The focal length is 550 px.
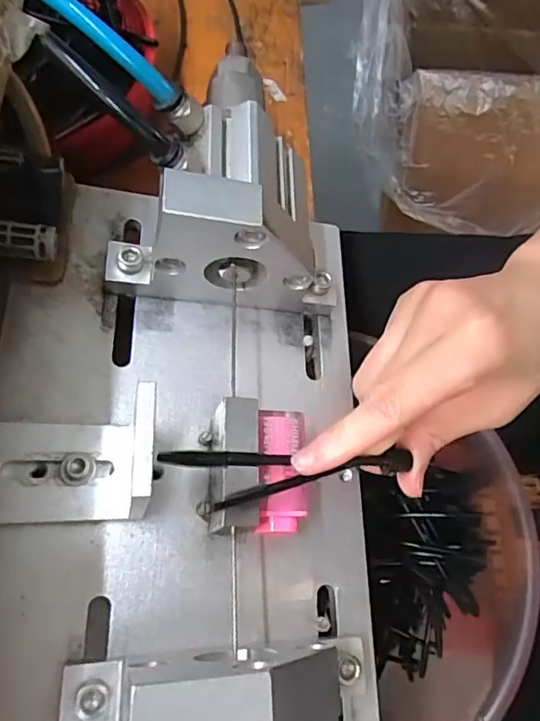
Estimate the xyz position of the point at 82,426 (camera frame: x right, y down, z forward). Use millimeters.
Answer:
(-74, 26, 225)

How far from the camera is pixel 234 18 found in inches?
14.84

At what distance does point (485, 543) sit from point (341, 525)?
251 mm

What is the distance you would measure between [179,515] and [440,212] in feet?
2.426

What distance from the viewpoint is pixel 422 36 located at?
947mm

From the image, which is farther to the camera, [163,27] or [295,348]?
[163,27]

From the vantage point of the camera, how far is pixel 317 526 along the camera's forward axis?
0.241 metres

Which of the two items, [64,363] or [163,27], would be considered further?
[163,27]

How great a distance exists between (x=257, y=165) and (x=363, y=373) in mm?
95

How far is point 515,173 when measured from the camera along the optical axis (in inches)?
29.67

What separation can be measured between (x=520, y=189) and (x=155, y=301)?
2.319 ft

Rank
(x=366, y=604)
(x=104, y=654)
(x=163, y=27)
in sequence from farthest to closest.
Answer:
1. (x=163, y=27)
2. (x=366, y=604)
3. (x=104, y=654)

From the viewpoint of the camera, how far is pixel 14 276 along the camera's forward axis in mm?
242

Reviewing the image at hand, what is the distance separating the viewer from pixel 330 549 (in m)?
0.238

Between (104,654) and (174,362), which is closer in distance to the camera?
(104,654)

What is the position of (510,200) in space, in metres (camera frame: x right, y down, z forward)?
(0.361, -0.240, 0.802)

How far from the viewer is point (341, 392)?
0.264 m

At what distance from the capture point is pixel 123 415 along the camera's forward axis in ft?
0.766

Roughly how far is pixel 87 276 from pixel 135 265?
0.025 meters

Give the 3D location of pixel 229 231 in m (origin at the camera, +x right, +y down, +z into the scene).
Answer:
(-0.015, -0.049, 0.210)

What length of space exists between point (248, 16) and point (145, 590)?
1.197 feet

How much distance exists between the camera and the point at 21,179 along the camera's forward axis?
24.0 centimetres

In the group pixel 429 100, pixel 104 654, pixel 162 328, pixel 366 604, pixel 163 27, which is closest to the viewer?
pixel 104 654
